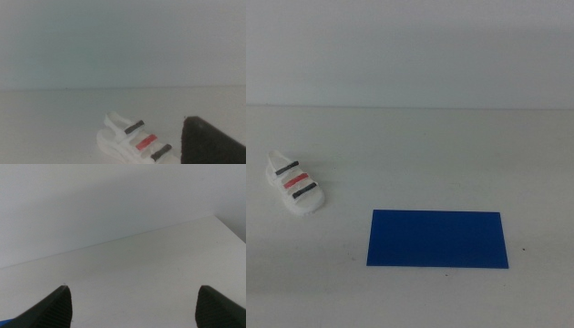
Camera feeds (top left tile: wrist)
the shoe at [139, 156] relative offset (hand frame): right by 8 cm; down by 19 cm; forward by 22 cm
